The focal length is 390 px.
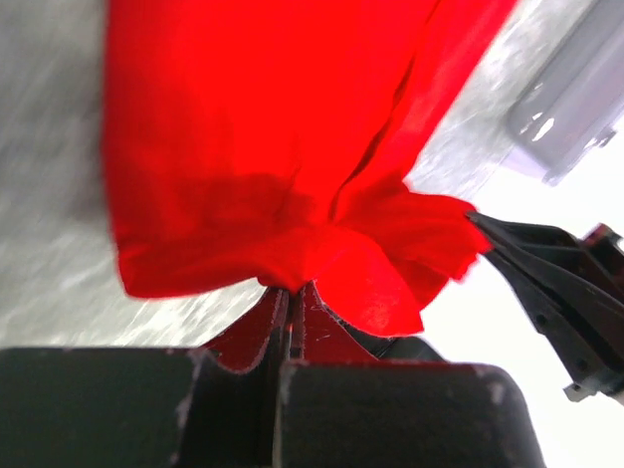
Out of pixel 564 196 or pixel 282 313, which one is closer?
pixel 282 313

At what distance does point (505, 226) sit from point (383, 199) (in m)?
0.087

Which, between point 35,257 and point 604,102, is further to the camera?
point 604,102

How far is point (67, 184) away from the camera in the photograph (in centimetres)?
13.2

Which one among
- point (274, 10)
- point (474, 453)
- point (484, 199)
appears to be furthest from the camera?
point (484, 199)

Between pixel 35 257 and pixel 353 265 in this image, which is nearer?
pixel 35 257

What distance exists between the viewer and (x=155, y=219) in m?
0.165

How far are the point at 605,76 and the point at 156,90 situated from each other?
50.5cm

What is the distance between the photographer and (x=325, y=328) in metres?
0.091

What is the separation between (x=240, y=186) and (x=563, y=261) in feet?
0.723

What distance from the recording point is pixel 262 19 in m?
0.140

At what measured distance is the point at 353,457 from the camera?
0.029m

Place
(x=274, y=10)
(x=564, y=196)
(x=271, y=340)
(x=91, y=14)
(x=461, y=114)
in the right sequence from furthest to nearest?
(x=564, y=196)
(x=461, y=114)
(x=274, y=10)
(x=91, y=14)
(x=271, y=340)

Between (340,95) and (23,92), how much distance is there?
132mm

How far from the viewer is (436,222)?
253 millimetres

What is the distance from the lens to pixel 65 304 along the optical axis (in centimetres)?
16.9

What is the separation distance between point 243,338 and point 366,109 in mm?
165

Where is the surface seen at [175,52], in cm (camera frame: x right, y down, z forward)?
(-4.4, -5.9, 12.6)

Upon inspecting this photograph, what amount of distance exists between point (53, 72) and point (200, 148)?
0.059 m

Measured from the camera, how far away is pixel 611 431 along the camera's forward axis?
2.187ft

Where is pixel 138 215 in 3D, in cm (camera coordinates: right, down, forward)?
(-7.1, -0.8, 15.8)

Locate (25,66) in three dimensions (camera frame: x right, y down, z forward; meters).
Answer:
(-0.075, -0.044, 0.102)

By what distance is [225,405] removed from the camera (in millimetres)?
46
